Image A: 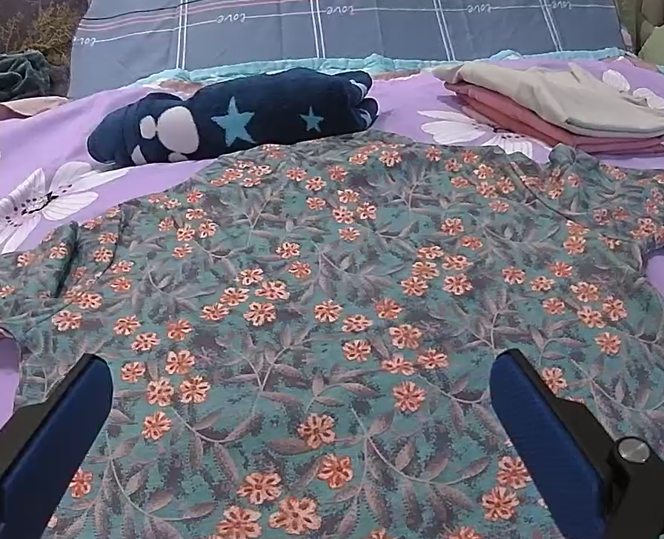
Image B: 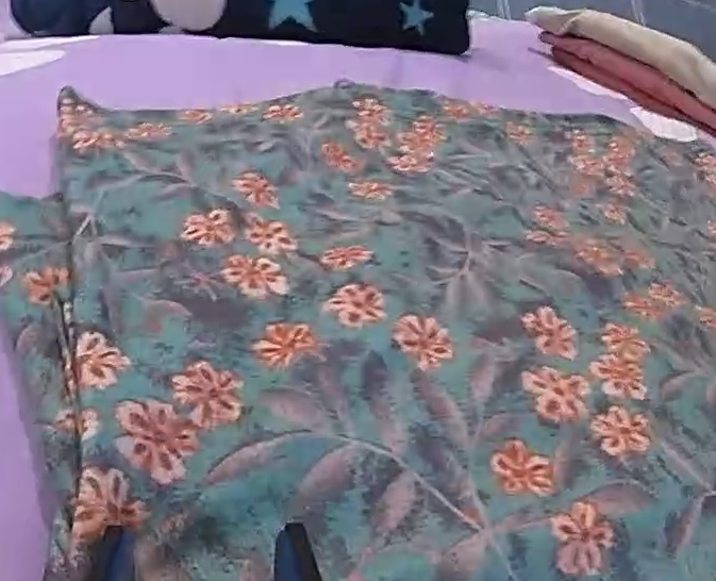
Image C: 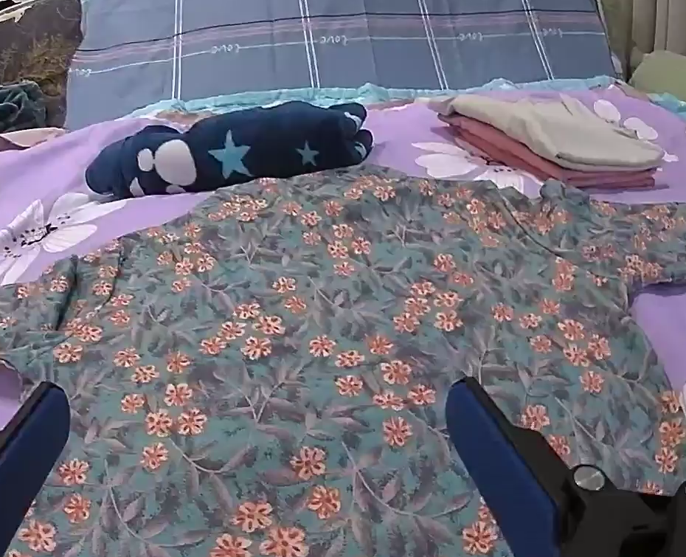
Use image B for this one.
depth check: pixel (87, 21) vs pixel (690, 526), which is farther pixel (87, 21)
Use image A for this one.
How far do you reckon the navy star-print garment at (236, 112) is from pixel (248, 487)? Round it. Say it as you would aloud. forty-one centimetres
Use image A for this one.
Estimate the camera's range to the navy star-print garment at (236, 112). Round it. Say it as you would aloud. forty-nine centimetres
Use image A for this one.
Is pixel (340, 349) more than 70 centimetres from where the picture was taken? no
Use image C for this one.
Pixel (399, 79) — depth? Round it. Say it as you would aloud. ninety-six centimetres
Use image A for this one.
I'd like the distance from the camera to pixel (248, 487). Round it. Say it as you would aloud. twenty centimetres
